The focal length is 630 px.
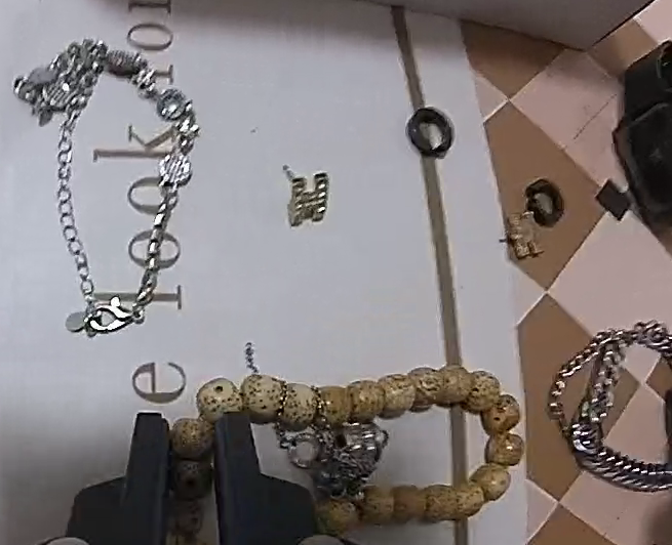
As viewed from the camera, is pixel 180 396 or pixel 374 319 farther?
pixel 374 319

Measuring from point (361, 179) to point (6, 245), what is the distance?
8.8 centimetres

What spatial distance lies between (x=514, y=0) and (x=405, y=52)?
0.175 feet

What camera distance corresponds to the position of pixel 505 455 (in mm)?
154

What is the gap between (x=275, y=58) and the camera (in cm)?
16.0

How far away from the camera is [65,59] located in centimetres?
13.6

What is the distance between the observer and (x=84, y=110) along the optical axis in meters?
0.136

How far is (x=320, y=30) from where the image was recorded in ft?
0.550

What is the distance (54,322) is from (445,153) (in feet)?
0.369

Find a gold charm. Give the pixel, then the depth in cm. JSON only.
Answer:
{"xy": [306, 198], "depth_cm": 15.3}

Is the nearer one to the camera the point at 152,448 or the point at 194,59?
the point at 152,448

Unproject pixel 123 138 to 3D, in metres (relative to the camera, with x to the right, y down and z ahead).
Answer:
(-0.048, -0.031, 0.138)

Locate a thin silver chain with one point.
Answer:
[131,165]

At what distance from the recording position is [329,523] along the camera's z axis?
134mm

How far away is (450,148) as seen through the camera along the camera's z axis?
6.91 inches

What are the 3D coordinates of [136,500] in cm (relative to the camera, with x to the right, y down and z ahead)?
(-2.9, 3.5, 8.7)

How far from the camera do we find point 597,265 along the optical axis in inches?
7.49

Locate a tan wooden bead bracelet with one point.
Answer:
(408, 401)

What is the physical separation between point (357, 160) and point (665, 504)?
0.503 ft

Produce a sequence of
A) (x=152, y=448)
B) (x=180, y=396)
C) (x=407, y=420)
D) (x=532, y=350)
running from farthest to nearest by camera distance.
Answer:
(x=532, y=350)
(x=407, y=420)
(x=180, y=396)
(x=152, y=448)
